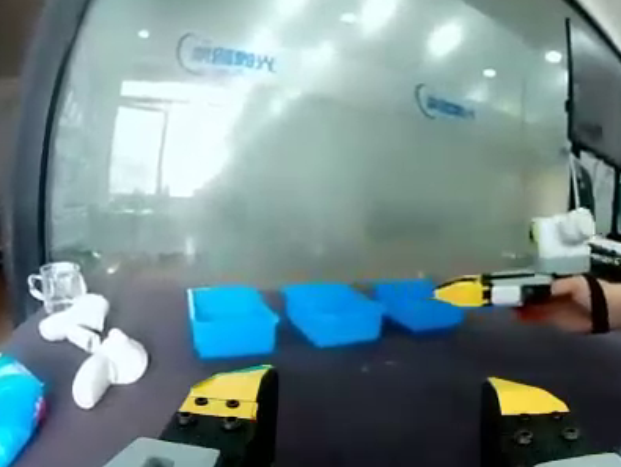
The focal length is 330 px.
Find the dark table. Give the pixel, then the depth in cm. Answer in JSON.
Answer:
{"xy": [392, 412], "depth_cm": 29.9}

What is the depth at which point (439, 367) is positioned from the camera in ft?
1.291

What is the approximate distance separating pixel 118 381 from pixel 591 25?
262.8 centimetres

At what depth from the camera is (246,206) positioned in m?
0.741

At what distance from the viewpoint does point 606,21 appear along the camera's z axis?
1170 mm

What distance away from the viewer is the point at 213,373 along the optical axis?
37.1 cm

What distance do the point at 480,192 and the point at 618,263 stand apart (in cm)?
51.2

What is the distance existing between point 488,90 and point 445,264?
62.1 cm

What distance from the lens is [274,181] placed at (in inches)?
29.67

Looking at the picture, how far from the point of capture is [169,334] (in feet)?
1.539

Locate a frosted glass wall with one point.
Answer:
(345,153)

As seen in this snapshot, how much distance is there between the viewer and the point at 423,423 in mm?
274

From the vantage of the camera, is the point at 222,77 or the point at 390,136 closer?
the point at 222,77

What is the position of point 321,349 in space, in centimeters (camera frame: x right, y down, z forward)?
(1.1, 16.5, 45.6)

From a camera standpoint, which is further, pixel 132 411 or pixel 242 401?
pixel 132 411

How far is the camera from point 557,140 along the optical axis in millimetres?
1116

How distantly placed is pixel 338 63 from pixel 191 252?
0.571 metres

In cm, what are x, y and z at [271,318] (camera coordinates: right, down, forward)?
(-5.5, 11.2, 43.6)

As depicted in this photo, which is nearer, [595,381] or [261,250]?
[595,381]
